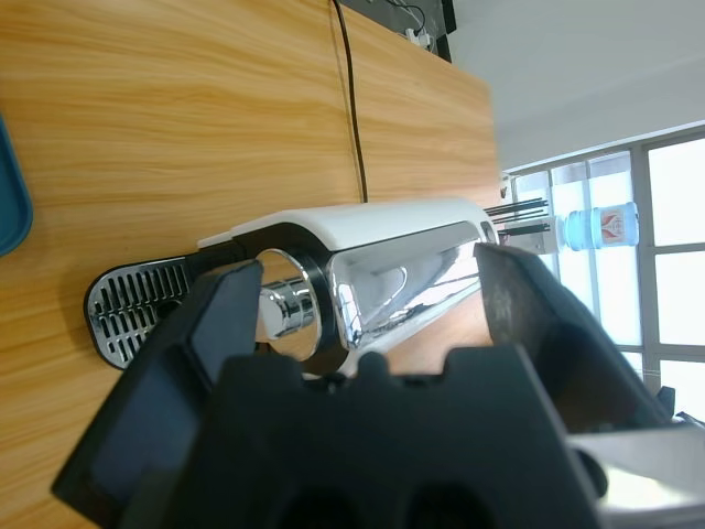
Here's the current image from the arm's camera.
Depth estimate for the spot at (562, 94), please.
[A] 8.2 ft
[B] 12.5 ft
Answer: A
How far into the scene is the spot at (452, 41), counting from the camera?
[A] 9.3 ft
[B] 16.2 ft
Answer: A
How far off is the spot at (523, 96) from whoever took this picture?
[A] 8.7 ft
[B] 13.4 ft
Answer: A
